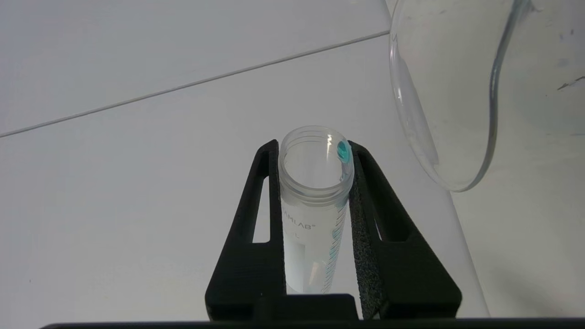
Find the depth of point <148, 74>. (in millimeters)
421 millimeters
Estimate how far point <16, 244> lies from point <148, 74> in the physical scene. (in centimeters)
29.4 centimeters
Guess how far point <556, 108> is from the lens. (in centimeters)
19.7 centimeters
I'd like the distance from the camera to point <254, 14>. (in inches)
16.6 inches
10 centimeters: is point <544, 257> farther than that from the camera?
yes
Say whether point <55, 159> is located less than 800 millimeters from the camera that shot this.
yes
